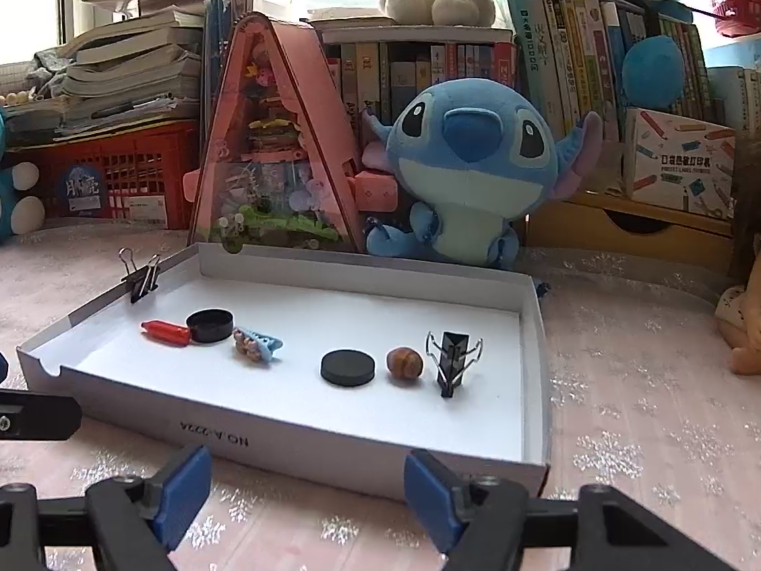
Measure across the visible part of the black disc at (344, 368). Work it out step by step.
Actual size ≈ 3.3 cm
Edges: (321, 368), (375, 368)
Size in pixels = 375 - 321 = 54 px
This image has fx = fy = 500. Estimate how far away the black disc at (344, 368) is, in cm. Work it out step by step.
Distance from the camera = focal length × actual size / size in pixels = 500 × 3.3 / 54 = 30.6 cm
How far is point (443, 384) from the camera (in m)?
0.289
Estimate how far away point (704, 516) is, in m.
0.183
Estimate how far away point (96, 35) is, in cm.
50.4
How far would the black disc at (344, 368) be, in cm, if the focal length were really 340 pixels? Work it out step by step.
Distance from the camera = focal length × actual size / size in pixels = 340 × 3.3 / 54 = 20.8 cm
